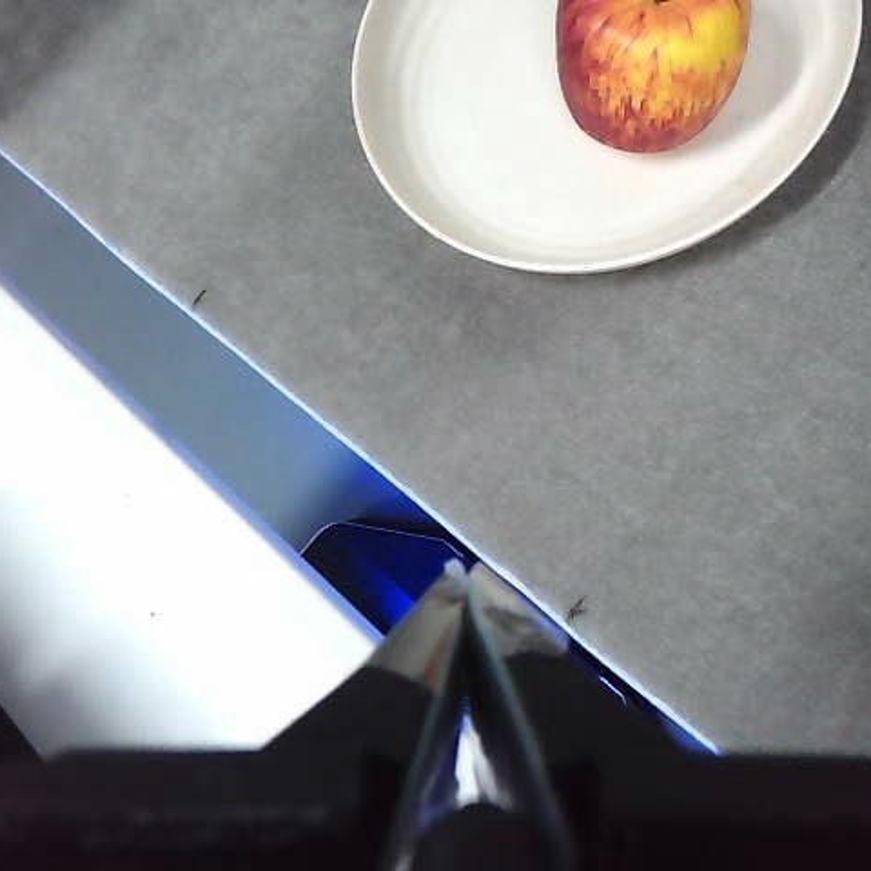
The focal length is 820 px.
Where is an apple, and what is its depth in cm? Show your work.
Pixel: (654, 62)
Edge pixels: (559, 76), (739, 76)
Size in the image = 739 − 559 = 180 px
Actual size ≈ 6.3 cm
Depth = focal length × actual size / size in the image = 820 × 6.3 / 180 = 28.7 cm
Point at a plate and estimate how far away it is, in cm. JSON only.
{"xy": [490, 147], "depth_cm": 35.2}
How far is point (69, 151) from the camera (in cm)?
41.9
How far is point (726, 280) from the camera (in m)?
0.32
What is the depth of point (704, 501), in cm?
29.8
